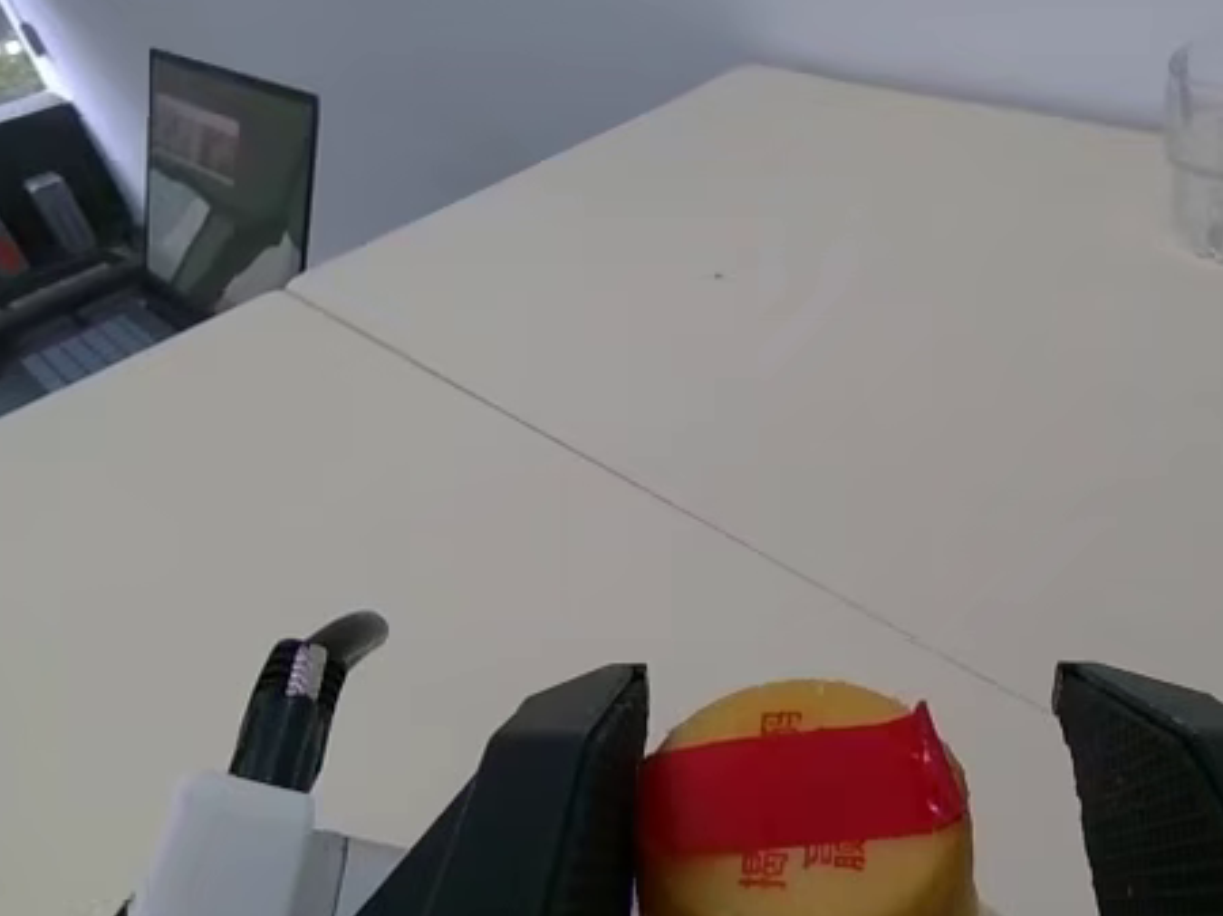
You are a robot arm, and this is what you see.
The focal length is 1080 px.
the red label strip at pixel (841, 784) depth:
9 centimetres
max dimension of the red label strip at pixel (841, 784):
3 centimetres
